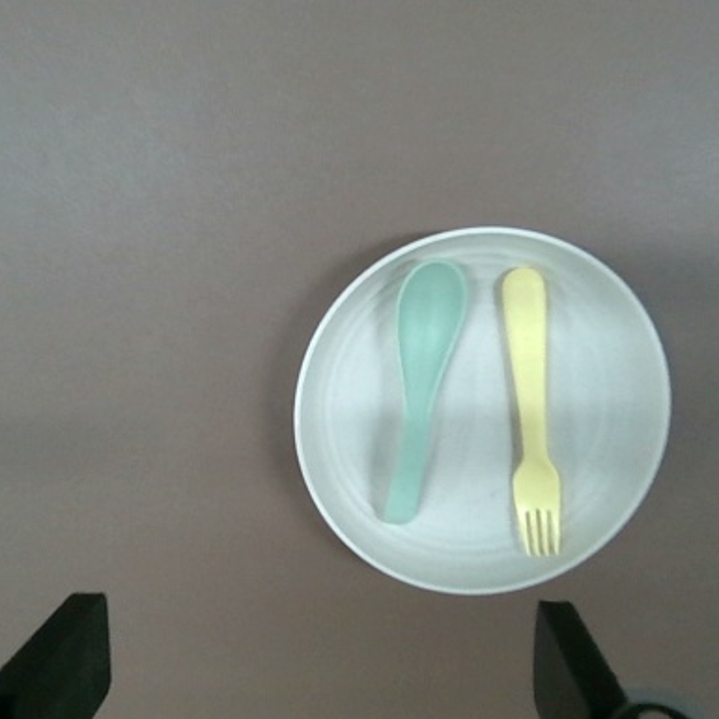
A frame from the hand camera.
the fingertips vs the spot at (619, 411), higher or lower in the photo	Lower.
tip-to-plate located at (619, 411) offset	Right 0.15m; up 0.02m; forward 0.24m.
